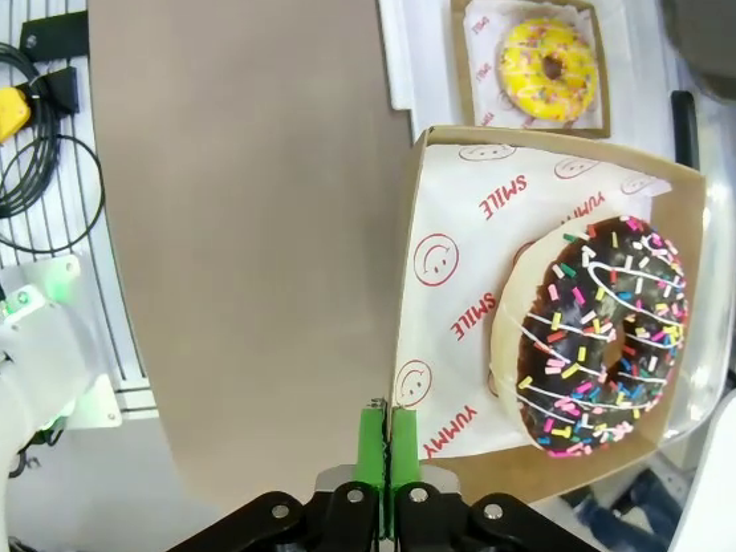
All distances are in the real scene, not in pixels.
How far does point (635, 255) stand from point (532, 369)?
54 mm

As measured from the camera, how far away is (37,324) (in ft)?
1.53

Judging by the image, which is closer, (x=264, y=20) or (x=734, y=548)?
(x=264, y=20)

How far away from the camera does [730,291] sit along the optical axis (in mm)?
276

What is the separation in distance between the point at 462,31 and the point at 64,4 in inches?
18.73

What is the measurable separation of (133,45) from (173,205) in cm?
15.0

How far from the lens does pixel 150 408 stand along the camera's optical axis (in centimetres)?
58.7

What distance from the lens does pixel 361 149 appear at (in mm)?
400

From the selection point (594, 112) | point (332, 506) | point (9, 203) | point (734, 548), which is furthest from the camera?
point (734, 548)

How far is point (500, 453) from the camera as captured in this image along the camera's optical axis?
0.20 meters

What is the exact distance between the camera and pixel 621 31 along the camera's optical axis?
38.7 cm

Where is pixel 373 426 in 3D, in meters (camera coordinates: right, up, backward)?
(0.002, -0.042, -0.130)

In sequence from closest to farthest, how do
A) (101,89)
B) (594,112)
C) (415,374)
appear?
(415,374), (101,89), (594,112)

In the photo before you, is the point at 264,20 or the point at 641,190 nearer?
the point at 641,190

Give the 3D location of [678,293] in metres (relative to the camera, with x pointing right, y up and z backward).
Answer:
(0.117, -0.005, -0.155)

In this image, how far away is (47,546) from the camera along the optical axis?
141.0 centimetres

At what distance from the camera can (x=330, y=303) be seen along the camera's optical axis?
0.43 m

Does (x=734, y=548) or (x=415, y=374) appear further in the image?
(x=734, y=548)

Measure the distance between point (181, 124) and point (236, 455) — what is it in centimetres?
32.4

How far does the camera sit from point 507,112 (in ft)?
1.30

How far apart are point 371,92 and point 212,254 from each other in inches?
7.67

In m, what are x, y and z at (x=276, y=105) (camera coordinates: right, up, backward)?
(-0.076, 0.143, -0.382)

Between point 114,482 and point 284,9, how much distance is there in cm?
158.0
